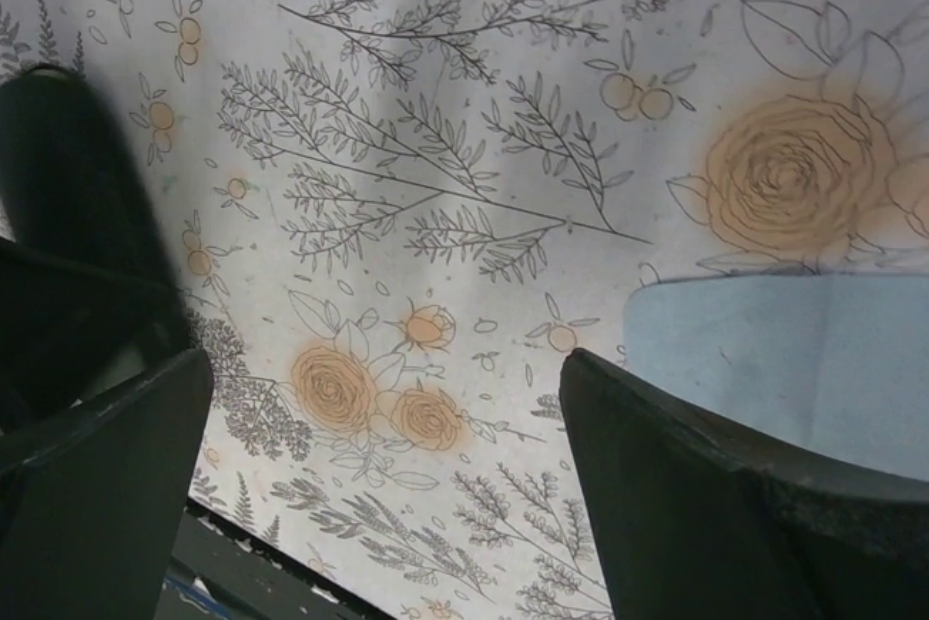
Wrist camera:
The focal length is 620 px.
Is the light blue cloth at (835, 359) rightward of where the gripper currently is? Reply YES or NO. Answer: YES
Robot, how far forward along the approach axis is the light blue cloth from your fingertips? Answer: 0.3 in
